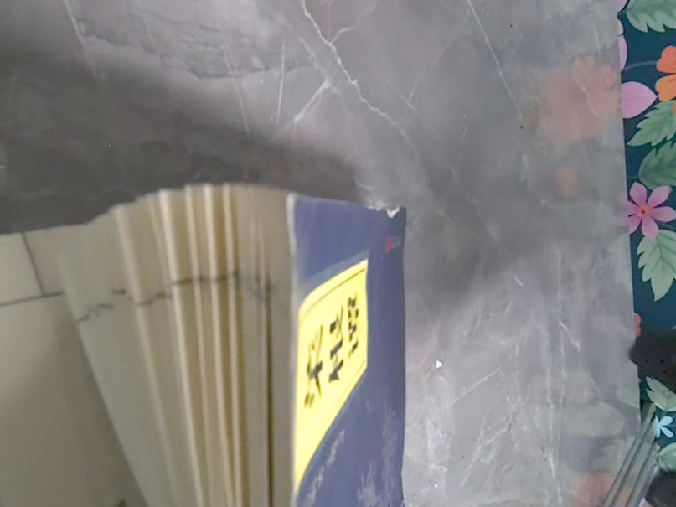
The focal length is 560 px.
<question>Which one is more distant from the lens: the spot at pixel (601, 6) or the spot at pixel (437, 277)?
A: the spot at pixel (437, 277)
B: the spot at pixel (601, 6)</question>
<answer>B</answer>
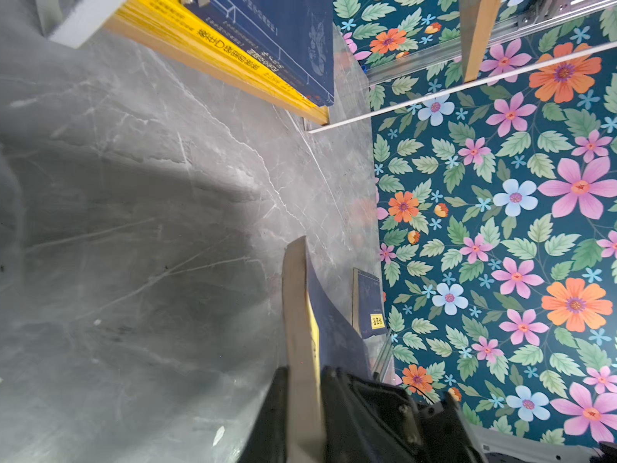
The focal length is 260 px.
<question>Which one is more distant from the lens: the spot at pixel (148, 386) or the spot at pixel (31, 220)?
A: the spot at pixel (148, 386)
B: the spot at pixel (31, 220)</question>
<answer>A</answer>
